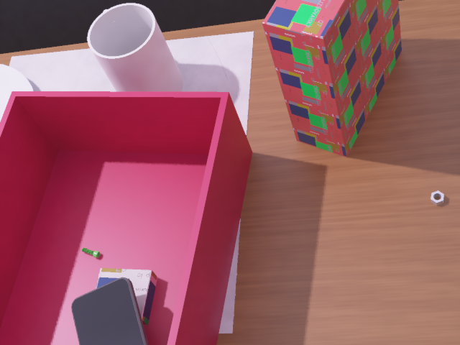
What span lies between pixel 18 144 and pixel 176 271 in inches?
9.28

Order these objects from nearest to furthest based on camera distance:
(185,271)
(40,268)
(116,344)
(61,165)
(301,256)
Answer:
(185,271)
(116,344)
(301,256)
(40,268)
(61,165)

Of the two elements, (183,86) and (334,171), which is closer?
(334,171)

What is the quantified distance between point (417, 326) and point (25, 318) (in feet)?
1.40

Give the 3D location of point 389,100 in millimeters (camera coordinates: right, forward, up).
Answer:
(187, 880, 85)

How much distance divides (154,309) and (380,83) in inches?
14.41

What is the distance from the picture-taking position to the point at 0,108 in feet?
3.33

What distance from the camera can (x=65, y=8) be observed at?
1.28 meters

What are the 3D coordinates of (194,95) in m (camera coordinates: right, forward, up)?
(-0.038, 0.796, 0.082)

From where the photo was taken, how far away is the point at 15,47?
1373mm

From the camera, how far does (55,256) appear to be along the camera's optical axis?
874mm

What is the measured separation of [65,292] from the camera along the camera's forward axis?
847 millimetres

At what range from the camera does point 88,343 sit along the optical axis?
0.77 metres

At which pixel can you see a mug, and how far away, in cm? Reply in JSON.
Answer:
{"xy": [140, 63], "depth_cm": 87.4}

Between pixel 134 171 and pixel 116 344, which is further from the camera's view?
pixel 134 171

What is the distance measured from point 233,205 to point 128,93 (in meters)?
0.17

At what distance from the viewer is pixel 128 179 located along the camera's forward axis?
0.91 m

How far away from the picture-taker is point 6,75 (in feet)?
3.37
